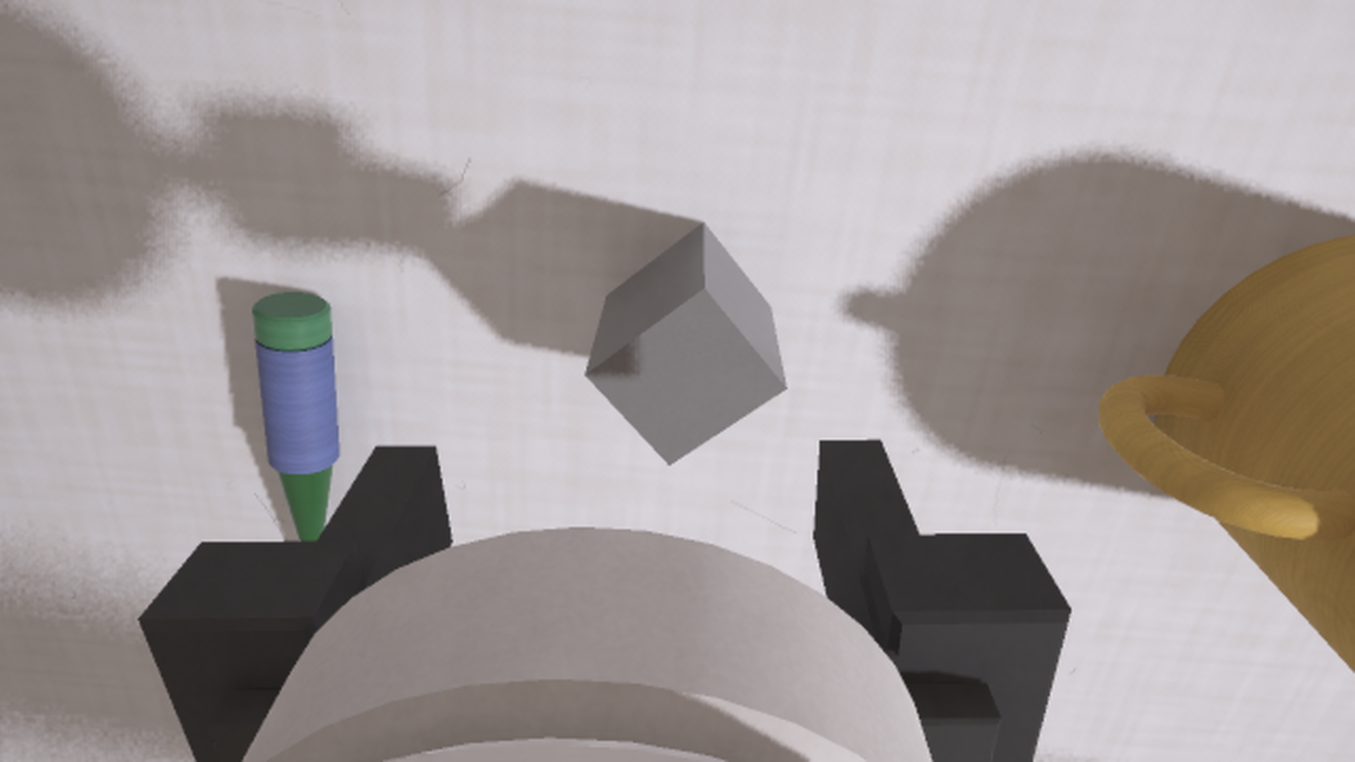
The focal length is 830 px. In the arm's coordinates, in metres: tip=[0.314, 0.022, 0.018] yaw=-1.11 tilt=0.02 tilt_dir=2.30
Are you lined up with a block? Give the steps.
Block: pixel (687, 348)
Spot straight below the gripper: (645, 376)
Offset right in the image ≈ 0.009 m
Offset up in the image ≈ 0.007 m
Image right, in the arm's axes = (cos(yaw), sin(yaw)) = (cos(-1.11), sin(-1.11)) = (0.445, -0.896)
Image up, in the arm's axes = (-sin(yaw), cos(yaw)) = (0.896, 0.445)
Move = offset right × image right + offset up × image up = 0.009 × (0.445, -0.896) + 0.007 × (0.896, 0.445) = (0.010, -0.005) m
Target = tip + move = (0.314, 0.022) + (0.010, -0.005) = (0.324, 0.017) m
Length of the move = √(0.010² + (-0.005)²) = 0.011 m
Lined up (within 0.02 m)? 0.011 < 0.02, so yes
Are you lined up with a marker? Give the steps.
Marker: pixel (299, 401)
Spot straight below the gripper: (645, 376)
Offset right in the image ≈ -0.094 m
Offset up in the image ≈ -0.023 m
Image right, in the arm's axes = (cos(yaw), sin(yaw)) = (cos(-1.11), sin(-1.11)) = (0.445, -0.896)
Image up, in the arm's axes = (-sin(yaw), cos(yaw)) = (0.896, 0.445)
Move = offset right × image right + offset up × image up = -0.094 × (0.445, -0.896) + (-0.023) × (0.896, 0.445) = (-0.062, 0.074) m
Target = tip + move = (0.314, 0.022) + (-0.062, 0.074) = (0.252, 0.096) m
Length of the move = √((-0.062)² + 0.074²) = 0.097 m
Lined up (within 0.02 m)? 0.097 ≥ 0.02, so no
